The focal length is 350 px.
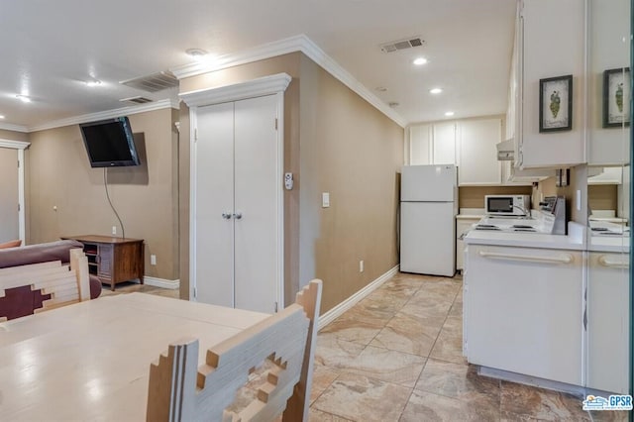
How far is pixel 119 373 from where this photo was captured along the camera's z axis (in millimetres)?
816

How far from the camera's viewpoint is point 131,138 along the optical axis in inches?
179

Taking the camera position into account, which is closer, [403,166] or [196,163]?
[196,163]

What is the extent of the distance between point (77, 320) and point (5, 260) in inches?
70.4

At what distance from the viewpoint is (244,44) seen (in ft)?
9.32

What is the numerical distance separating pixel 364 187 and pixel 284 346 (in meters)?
3.52

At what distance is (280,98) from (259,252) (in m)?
1.30

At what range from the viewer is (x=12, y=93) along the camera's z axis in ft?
13.6

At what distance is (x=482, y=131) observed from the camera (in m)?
5.36

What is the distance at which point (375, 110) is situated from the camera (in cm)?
446

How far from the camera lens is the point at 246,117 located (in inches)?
119

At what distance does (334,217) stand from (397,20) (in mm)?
1739

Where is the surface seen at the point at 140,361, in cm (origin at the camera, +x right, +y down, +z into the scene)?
(-45, 38, 88)

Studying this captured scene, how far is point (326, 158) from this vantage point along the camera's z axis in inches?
126

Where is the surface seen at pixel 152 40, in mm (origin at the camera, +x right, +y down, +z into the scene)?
(-1314, -1361, 2748)

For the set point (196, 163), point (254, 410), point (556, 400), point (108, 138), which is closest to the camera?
point (254, 410)

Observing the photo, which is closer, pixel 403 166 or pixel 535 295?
pixel 535 295

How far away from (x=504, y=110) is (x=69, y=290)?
5487 mm

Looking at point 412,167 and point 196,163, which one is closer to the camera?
point 196,163

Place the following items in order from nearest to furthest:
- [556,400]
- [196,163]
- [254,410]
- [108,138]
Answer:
[254,410] < [556,400] < [196,163] < [108,138]

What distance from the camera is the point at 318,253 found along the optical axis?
10.1 feet

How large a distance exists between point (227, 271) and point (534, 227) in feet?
9.08

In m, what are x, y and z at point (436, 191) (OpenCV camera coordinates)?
(1.77, -0.29, 5.11)
